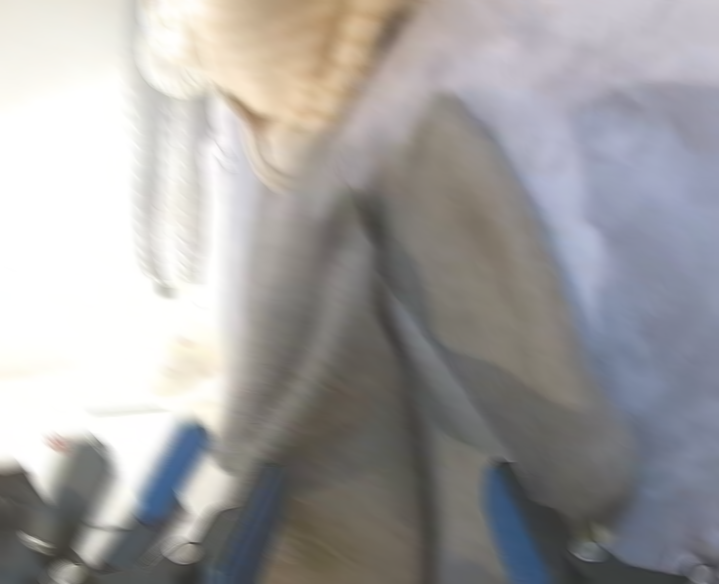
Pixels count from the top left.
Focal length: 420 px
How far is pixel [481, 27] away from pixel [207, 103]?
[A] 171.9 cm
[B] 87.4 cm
[A]

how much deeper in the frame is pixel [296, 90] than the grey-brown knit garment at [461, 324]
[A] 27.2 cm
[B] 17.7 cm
[B]

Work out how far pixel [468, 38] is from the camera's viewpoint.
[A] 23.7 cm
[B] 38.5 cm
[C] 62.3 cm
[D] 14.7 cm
[D]

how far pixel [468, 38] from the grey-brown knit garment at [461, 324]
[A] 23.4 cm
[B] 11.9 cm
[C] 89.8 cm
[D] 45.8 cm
[B]

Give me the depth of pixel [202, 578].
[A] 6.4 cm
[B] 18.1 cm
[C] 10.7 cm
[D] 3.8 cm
[A]

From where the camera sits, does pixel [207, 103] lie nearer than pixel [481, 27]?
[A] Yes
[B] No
[B]

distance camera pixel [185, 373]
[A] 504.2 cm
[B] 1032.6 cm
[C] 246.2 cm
[C]

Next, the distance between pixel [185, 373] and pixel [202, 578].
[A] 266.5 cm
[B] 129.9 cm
[A]

